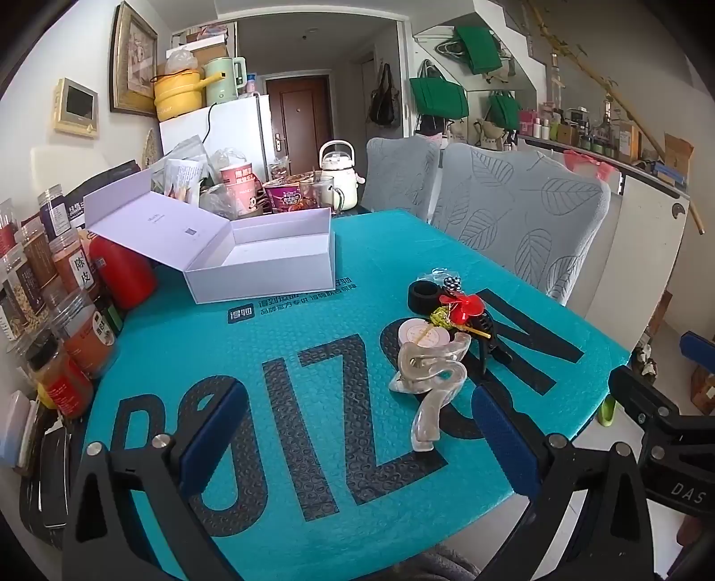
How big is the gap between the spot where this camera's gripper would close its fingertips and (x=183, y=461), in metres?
0.09

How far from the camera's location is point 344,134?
10.664 feet

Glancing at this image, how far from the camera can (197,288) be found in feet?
1.19

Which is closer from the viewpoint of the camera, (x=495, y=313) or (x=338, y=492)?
(x=338, y=492)

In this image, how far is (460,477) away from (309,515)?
0.11m

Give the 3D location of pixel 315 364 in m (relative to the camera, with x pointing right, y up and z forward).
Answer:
(-0.040, -0.062, 0.269)

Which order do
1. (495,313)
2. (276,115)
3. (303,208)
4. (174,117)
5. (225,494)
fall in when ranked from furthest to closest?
(276,115)
(174,117)
(303,208)
(495,313)
(225,494)

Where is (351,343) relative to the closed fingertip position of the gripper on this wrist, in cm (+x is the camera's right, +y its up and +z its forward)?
(-0.5, -0.9, 16.0)

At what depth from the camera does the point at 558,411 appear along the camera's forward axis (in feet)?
0.59

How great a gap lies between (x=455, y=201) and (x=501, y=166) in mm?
151

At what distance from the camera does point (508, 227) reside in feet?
1.66

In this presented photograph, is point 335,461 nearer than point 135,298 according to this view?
Yes

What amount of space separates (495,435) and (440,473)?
4.47 inches

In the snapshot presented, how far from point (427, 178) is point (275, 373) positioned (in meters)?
0.76

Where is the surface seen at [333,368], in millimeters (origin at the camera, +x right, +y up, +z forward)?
(-22, -65, 264)

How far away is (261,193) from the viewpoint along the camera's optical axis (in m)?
0.79

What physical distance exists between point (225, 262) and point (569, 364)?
559 mm

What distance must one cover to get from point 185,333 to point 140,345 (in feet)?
0.27

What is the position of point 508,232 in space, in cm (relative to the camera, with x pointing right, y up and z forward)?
(32.4, 14.9, 50.5)

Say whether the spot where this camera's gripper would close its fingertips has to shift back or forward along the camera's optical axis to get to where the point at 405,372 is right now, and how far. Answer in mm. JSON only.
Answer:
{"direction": "forward", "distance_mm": 78}

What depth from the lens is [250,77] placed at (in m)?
0.93

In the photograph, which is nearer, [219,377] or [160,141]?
[219,377]

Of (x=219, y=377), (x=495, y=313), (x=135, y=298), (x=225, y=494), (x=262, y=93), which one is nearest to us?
(x=225, y=494)

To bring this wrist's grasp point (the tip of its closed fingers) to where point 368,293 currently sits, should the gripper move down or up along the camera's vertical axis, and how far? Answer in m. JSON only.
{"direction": "up", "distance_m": 0.047}

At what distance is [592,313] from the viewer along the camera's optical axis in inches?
44.97

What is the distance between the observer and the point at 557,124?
1.01m

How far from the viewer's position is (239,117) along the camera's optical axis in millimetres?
899
